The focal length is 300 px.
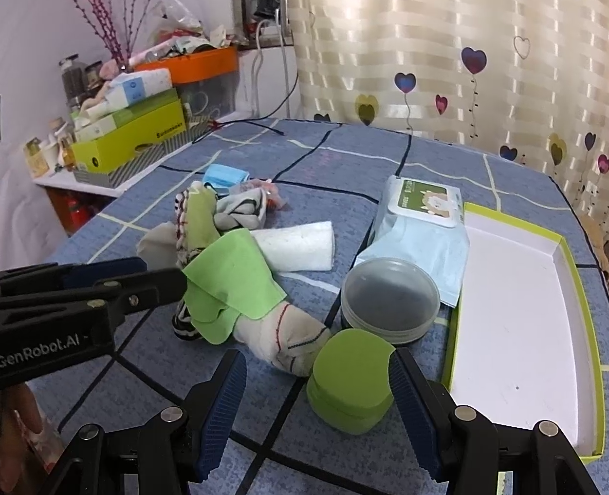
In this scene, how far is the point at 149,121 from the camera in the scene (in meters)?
0.599

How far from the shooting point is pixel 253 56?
2.397 ft

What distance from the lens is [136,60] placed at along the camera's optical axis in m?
0.638

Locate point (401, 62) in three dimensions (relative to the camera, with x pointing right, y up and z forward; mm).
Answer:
(202, 403, 531)

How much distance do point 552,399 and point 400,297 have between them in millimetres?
174

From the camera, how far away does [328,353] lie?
0.166 m

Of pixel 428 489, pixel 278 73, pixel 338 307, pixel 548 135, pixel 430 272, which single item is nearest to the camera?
pixel 428 489

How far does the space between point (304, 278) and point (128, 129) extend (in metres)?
0.558

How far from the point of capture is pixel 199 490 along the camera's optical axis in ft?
0.468

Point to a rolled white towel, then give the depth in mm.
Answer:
(300, 246), 283 mm

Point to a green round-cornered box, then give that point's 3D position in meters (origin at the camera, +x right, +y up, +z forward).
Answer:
[351, 394], at (0.025, -0.078, 0.145)

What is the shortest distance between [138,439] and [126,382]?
0.641 ft

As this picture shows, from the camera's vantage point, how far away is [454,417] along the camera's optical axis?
0.065 m

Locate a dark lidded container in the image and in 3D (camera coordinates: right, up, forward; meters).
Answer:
(390,299), at (0.059, -0.036, 0.199)

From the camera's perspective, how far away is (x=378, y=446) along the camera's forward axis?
16.6 centimetres

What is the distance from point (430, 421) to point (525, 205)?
1.557 feet

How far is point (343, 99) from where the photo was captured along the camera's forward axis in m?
0.651

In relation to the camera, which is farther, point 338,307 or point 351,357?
point 338,307

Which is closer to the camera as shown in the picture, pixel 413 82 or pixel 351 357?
pixel 351 357

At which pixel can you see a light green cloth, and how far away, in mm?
(234, 282), 225 mm

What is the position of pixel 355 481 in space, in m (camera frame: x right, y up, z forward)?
(0.032, -0.150, 0.148)
